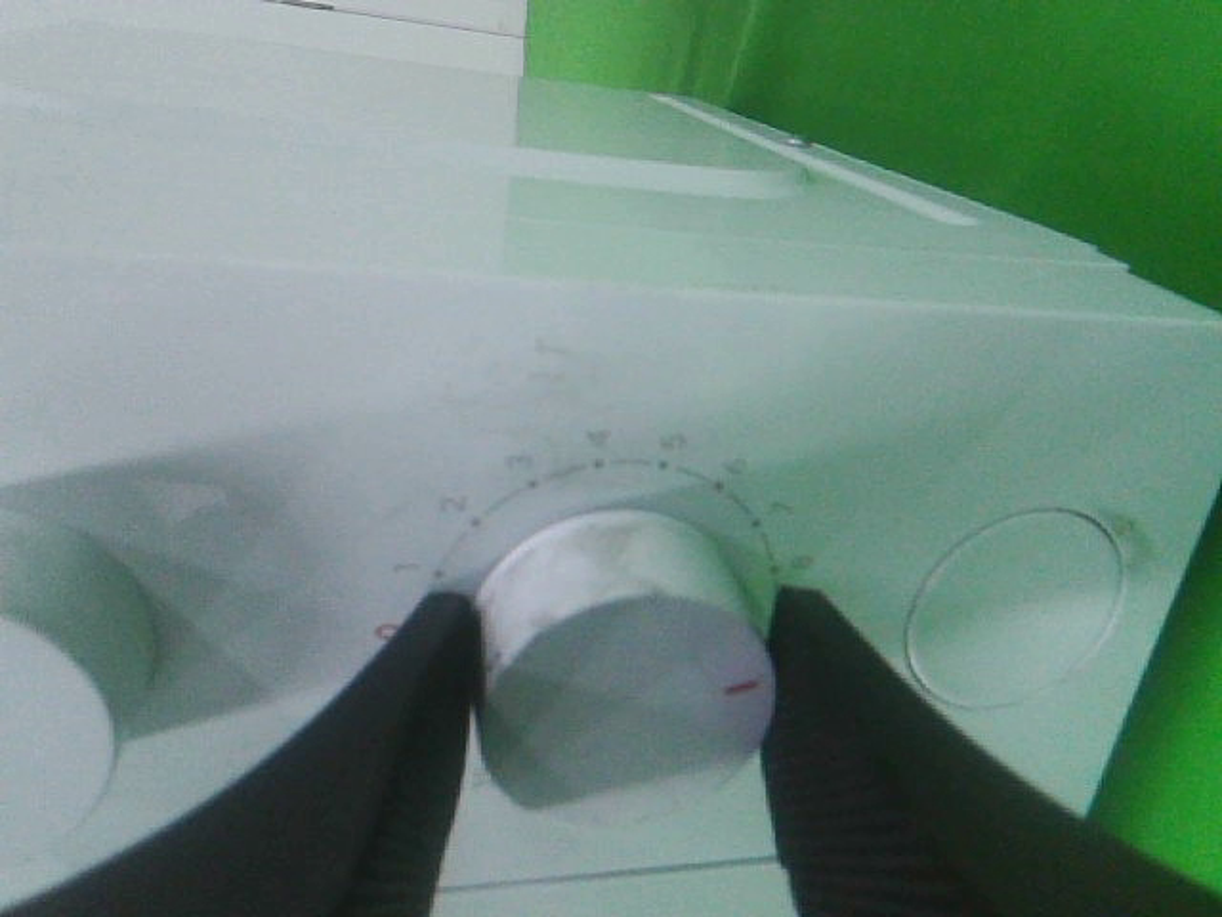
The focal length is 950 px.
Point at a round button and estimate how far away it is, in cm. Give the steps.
Pixel: (1012, 612)
Opposite edges: (911, 663), (1120, 552)
Span in pixels = √((1120 − 911)² + (663 − 552)²) = 237 px
Real span ≈ 3.3 cm
Distance from the camera = focal length × real span ÷ span in pixels = 950 × 3.3 ÷ 237 = 13.2 cm
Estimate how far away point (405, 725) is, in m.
0.09
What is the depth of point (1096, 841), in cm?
7.3
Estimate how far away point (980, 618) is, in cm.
13.7
